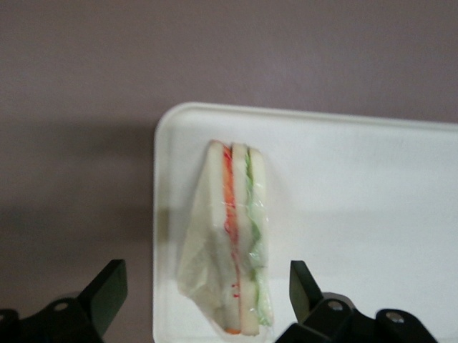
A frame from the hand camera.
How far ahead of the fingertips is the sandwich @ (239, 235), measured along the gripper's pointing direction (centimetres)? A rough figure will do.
7 centimetres ahead.
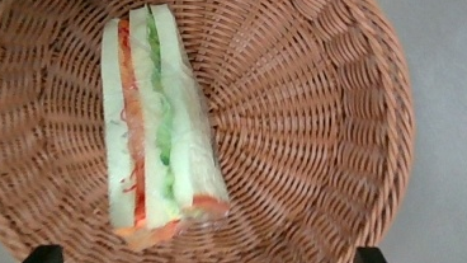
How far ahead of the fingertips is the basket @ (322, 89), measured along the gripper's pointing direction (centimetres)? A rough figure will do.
19 centimetres ahead.
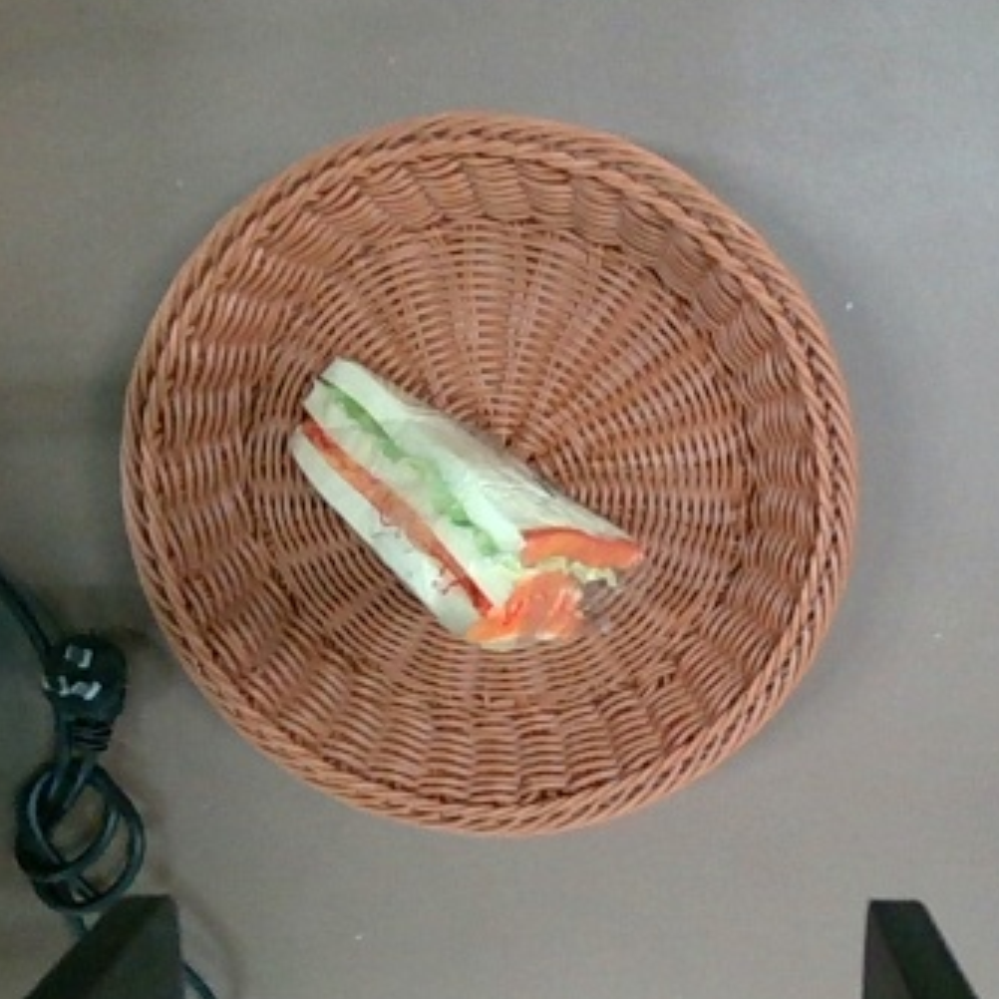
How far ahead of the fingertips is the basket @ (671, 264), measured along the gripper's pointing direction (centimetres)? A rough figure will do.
32 centimetres ahead.
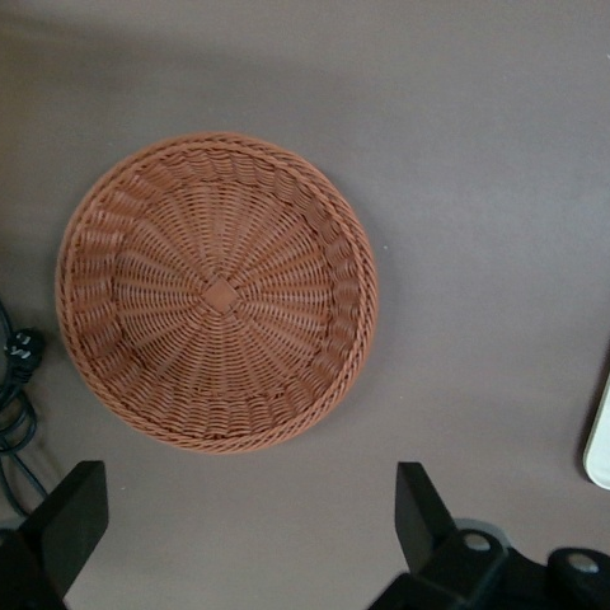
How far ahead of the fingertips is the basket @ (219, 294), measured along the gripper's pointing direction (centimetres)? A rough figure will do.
33 centimetres ahead.
